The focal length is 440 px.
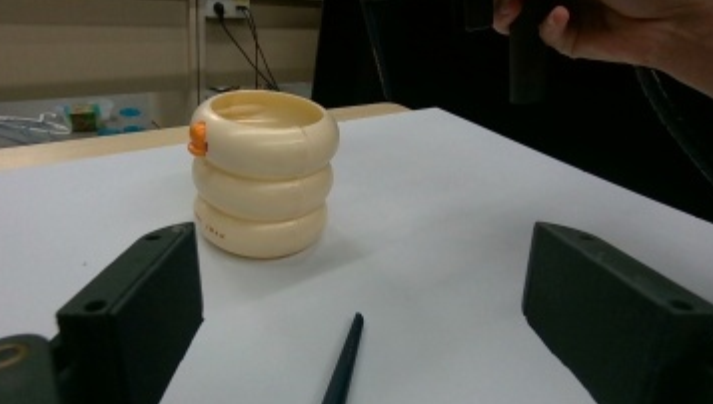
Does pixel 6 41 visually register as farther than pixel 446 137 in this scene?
Yes

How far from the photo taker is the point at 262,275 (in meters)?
0.30

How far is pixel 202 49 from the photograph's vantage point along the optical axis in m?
1.59

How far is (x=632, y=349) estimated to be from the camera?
76mm

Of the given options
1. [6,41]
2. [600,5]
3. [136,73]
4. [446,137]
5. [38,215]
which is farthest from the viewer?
[136,73]

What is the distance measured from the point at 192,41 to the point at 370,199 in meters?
1.40

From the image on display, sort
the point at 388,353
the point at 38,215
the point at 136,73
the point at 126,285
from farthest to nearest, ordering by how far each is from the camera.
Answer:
the point at 136,73
the point at 38,215
the point at 388,353
the point at 126,285

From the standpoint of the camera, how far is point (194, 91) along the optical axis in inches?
65.14

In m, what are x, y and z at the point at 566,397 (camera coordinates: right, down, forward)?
(0.121, 0.113, 0.254)

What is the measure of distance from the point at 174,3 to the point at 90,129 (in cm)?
83.9

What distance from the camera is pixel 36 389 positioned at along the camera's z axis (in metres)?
0.05

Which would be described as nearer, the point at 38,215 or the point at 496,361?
the point at 496,361

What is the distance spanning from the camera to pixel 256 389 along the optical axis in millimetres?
221

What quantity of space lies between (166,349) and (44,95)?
1.66m

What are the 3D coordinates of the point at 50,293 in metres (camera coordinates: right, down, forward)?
(-0.187, 0.056, 0.251)

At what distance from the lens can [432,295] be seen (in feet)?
1.03

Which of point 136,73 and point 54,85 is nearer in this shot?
point 54,85

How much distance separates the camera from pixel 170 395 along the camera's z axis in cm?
20.8

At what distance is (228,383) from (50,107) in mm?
2366

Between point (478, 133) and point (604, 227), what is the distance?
25.1cm

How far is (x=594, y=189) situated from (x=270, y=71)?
1.52m

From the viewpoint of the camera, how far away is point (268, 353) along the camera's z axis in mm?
243

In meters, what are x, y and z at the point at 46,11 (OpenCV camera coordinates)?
(-0.927, -0.572, 1.249)
